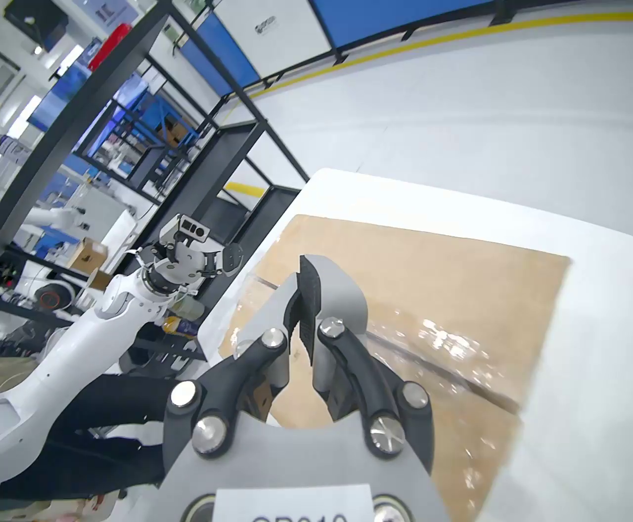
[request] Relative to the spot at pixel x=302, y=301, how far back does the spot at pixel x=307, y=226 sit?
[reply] ~238 millimeters
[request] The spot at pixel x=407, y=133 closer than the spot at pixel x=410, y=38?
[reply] yes
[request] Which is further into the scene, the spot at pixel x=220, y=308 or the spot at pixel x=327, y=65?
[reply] the spot at pixel x=327, y=65
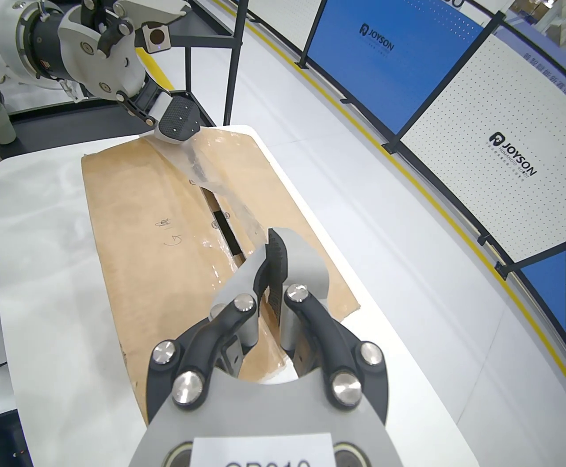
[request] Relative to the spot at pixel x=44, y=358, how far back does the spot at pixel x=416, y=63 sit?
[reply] ~1320 millimeters
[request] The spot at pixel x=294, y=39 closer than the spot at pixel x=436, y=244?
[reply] no
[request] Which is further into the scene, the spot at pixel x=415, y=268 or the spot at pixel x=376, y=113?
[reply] the spot at pixel x=376, y=113
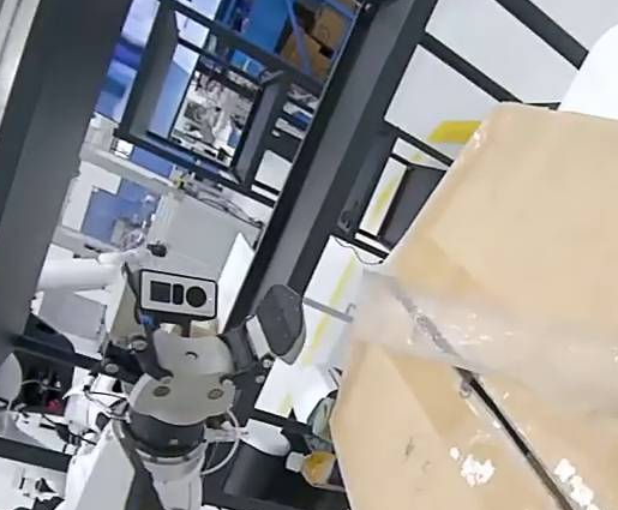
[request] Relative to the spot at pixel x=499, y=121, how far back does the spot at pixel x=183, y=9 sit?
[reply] ~1180 millimeters
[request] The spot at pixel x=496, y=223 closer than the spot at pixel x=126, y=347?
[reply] yes
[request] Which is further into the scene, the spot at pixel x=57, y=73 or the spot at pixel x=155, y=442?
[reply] the spot at pixel x=57, y=73
